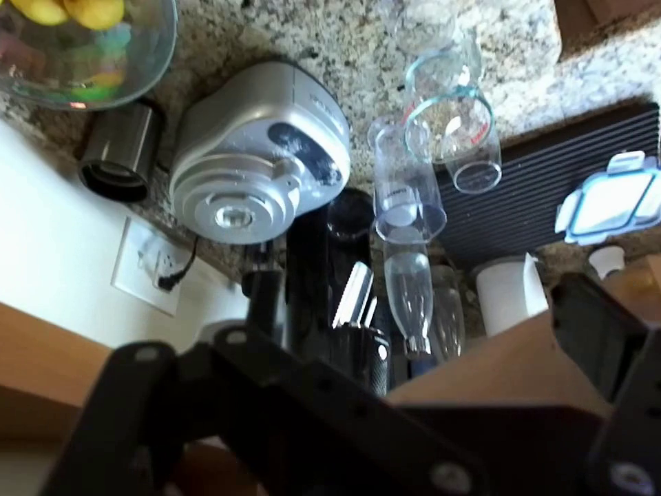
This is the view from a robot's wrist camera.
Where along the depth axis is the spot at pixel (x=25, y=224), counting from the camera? 634 millimeters.
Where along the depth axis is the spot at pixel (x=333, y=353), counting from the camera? 786 millimeters.
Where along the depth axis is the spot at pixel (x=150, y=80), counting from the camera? 597 millimeters.
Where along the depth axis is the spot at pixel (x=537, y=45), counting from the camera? 691 millimeters.
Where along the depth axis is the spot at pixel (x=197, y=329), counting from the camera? 861 millimeters.
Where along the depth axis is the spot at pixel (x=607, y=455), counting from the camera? 73 millimeters.
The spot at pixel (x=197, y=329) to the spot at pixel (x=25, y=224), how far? 324 millimeters.
